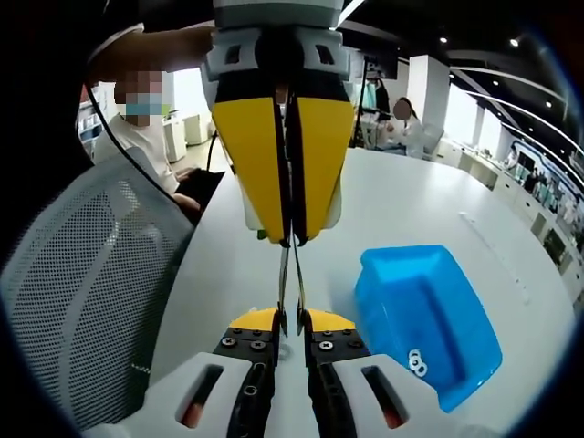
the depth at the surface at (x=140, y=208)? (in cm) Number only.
18
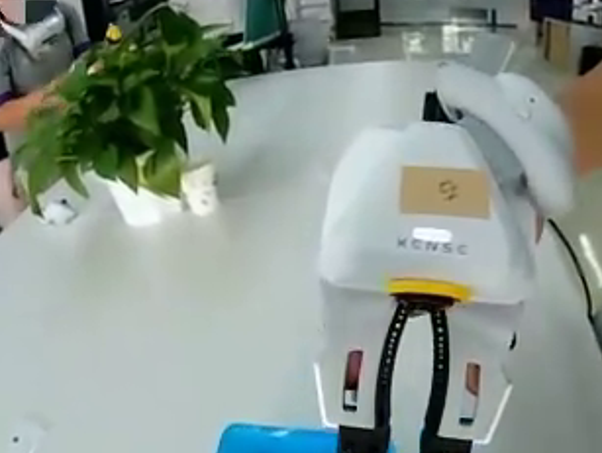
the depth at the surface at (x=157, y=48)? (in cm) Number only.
56
